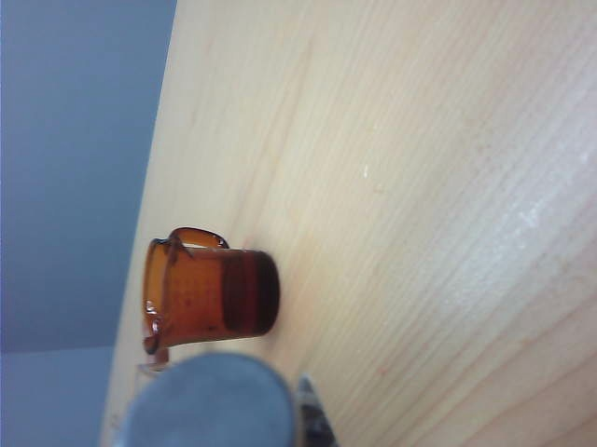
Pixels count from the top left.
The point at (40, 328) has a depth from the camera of 2.16m.
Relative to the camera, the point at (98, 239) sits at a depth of 1.95m.
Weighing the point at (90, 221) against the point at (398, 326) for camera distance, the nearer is the point at (398, 326).
